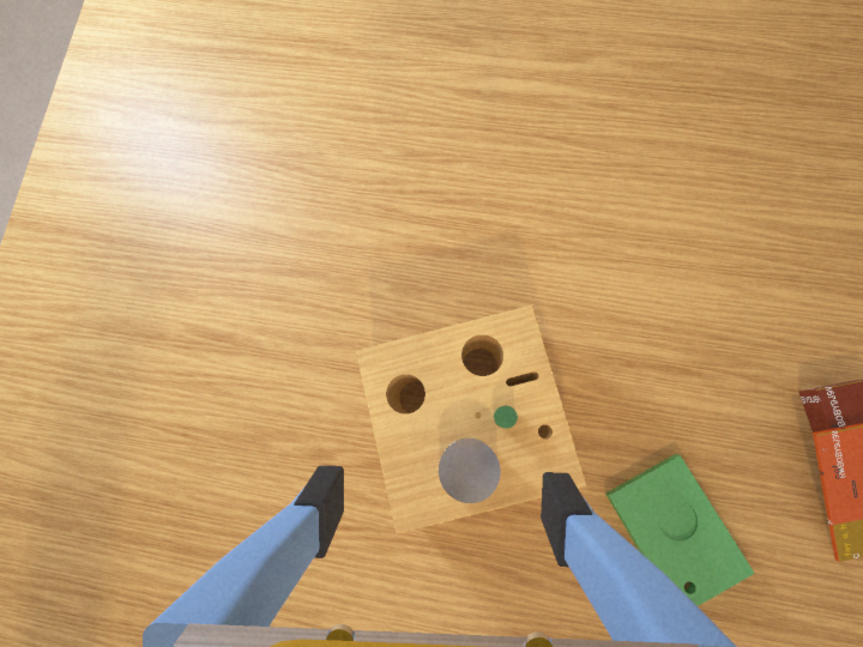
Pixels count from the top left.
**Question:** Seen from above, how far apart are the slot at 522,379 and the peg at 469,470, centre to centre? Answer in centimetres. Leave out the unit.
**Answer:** 7.2

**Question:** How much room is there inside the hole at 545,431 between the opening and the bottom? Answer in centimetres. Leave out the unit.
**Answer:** 1.7

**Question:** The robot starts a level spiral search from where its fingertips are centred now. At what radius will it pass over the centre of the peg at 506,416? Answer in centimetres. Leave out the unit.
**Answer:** 4.4

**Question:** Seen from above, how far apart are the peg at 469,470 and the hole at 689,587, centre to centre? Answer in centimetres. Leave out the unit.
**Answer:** 19.1

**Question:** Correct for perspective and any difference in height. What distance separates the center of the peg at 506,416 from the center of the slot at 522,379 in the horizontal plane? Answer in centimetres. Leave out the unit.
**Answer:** 3.0

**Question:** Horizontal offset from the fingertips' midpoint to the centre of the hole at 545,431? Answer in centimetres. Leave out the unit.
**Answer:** 6.6

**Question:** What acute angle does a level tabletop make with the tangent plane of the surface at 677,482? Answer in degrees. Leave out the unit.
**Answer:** 0

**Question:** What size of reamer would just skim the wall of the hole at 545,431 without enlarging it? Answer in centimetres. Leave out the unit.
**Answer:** 1.0

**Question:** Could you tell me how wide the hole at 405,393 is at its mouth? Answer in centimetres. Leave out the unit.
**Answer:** 2.9

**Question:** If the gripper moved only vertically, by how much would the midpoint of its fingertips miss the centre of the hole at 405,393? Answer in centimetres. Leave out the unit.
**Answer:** 5.5

